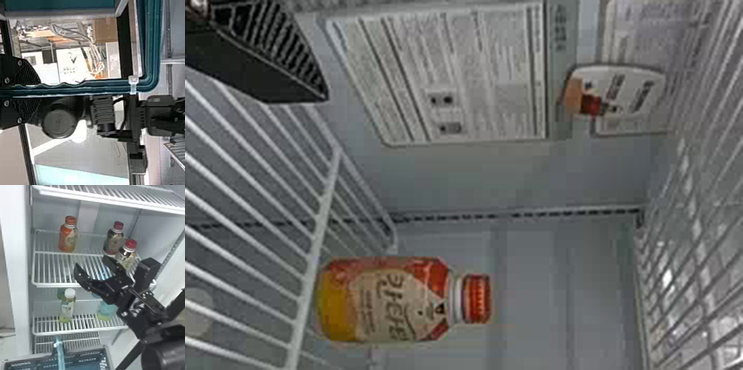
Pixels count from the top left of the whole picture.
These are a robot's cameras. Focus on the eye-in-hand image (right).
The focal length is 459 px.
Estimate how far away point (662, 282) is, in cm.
41.8
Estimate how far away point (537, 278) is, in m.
0.509
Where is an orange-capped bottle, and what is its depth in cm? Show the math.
Position in the image: (392, 301)
Edge pixels: (314, 300), (489, 300)
Size in pixels = 489 − 314 = 175 px
Physical size ≈ 13.1 cm
Distance = focal length × physical size / size in pixels = 459 × 13.1 / 175 = 34.4 cm
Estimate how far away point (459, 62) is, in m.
0.315
